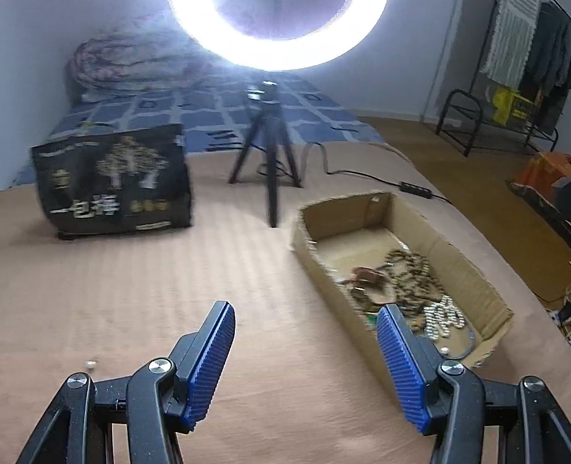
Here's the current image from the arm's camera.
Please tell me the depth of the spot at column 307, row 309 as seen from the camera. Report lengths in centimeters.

It's 32.9 centimeters away.

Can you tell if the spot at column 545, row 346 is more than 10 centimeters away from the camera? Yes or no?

yes

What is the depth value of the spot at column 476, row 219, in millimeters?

Looks like 1103 millimeters.

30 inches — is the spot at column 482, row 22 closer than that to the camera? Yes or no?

no

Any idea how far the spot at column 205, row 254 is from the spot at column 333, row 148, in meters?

Roughly 0.414 meters.

